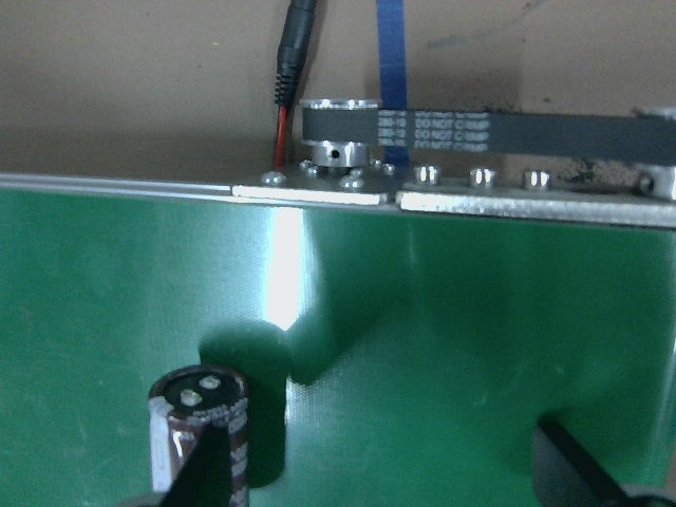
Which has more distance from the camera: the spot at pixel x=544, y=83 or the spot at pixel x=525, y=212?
It's the spot at pixel x=544, y=83.

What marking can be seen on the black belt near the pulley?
It has pale printed lettering and numbers on it.

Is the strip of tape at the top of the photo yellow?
No, the strip is blue.

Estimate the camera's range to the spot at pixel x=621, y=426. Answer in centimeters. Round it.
Close to 13 cm.

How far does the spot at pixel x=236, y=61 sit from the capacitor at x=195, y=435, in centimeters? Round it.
Roughly 15 cm in a straight line.

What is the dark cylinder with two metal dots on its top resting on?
The green surface

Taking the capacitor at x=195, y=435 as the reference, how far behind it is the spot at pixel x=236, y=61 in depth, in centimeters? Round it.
It's 7 cm farther away.

